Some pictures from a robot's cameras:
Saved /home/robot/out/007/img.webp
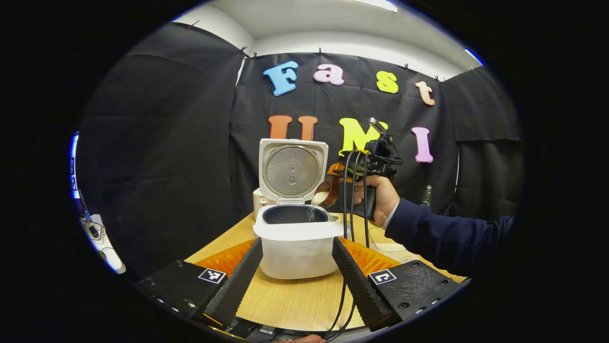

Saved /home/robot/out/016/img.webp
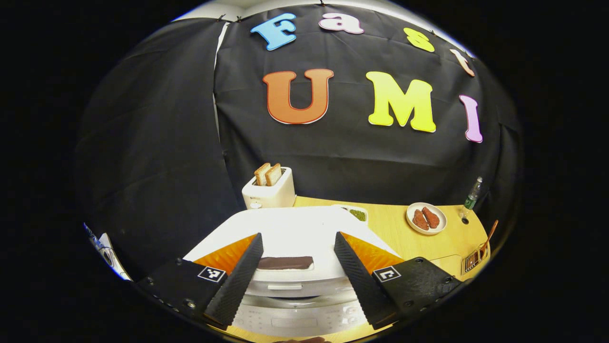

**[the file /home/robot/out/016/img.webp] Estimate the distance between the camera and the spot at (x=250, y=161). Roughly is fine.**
approx. 69 centimetres

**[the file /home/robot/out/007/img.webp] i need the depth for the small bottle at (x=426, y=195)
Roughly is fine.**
approx. 59 centimetres

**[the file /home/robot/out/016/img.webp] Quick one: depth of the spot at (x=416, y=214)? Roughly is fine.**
approx. 43 centimetres

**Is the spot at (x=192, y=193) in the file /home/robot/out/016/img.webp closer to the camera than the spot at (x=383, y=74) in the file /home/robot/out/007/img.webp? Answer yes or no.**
yes

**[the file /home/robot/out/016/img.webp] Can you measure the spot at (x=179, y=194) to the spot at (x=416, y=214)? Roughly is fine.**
approx. 97 centimetres

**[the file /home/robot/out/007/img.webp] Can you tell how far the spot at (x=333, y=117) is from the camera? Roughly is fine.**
approx. 86 centimetres

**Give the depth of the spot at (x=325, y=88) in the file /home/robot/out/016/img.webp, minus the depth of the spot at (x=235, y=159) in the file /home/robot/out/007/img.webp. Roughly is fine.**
-37 centimetres

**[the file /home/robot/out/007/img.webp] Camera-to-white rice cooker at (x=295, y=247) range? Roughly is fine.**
approx. 24 centimetres

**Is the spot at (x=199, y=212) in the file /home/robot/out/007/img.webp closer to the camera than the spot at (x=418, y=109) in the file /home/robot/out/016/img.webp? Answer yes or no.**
no

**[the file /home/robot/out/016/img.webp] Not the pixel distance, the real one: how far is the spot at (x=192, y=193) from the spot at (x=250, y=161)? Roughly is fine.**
approx. 33 centimetres

